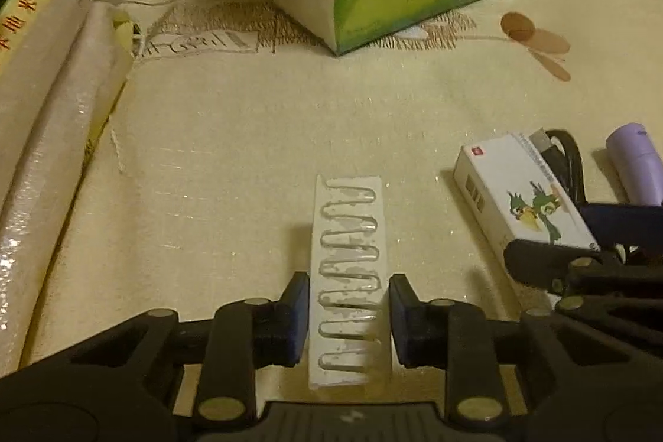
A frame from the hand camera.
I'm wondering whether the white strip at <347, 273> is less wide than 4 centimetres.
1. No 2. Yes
2
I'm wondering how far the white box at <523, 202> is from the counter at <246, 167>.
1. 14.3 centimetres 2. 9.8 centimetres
1
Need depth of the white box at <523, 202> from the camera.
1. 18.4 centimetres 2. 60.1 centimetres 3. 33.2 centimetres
1
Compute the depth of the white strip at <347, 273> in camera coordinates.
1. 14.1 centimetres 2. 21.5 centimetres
1
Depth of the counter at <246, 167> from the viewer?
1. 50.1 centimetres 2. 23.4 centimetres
2
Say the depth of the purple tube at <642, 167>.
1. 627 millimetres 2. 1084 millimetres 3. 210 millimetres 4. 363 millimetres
3
